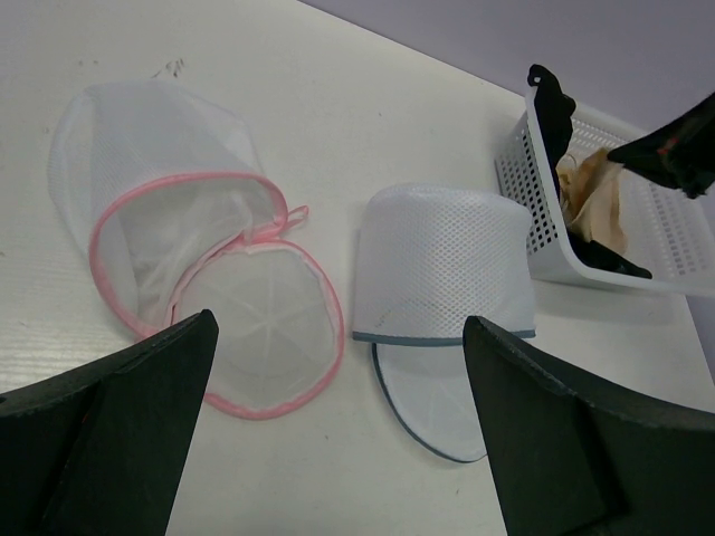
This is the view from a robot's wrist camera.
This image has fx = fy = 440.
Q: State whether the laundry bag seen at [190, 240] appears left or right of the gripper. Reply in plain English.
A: For alignment with the laundry bag seen at [190, 240], the direction of travel is left.
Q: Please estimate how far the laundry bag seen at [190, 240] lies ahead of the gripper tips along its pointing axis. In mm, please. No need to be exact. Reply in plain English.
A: Moving straight along its axis, the tool tip reaches the level of the laundry bag seen at [190, 240] after 165 mm.
